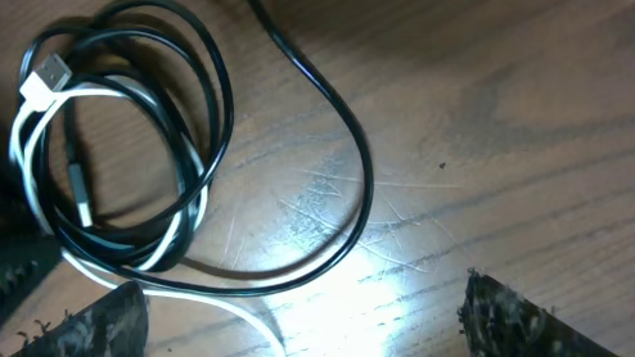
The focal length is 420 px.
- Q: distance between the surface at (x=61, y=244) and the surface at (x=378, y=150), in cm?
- 16.9 centimetres
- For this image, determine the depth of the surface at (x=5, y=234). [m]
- 0.194 metres
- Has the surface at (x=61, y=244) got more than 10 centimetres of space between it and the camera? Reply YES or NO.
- YES
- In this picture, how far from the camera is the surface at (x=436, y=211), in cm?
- 20.8 centimetres
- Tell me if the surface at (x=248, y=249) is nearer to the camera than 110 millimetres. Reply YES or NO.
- NO
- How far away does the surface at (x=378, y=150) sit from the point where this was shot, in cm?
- 20.3 centimetres
